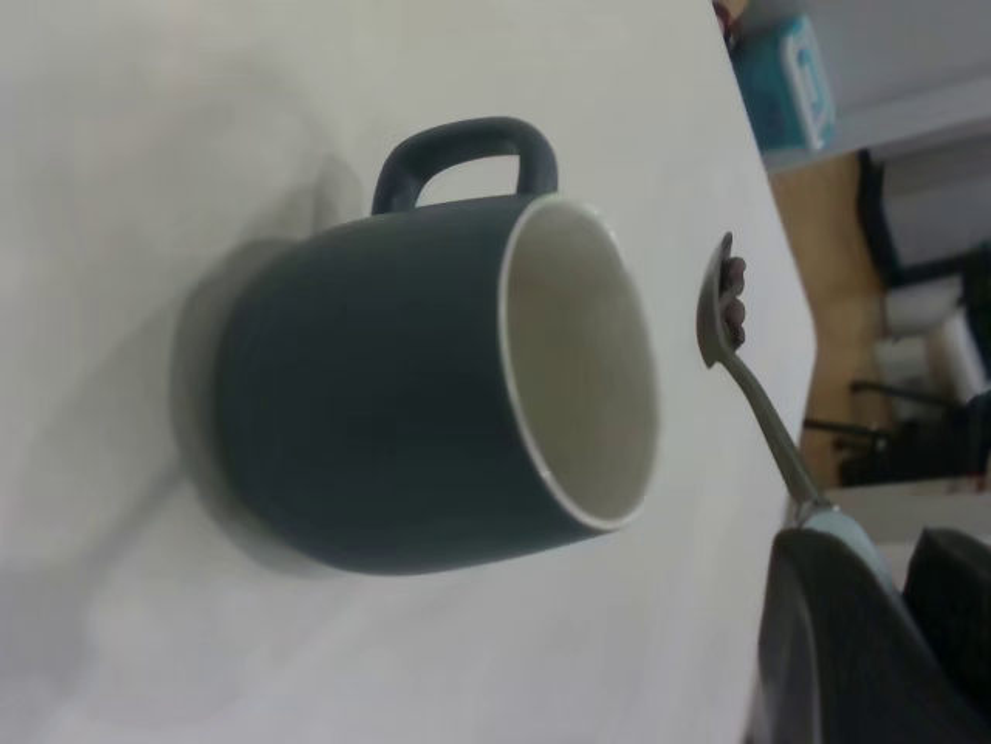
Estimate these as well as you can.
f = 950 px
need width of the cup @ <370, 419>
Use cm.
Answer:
11.1 cm
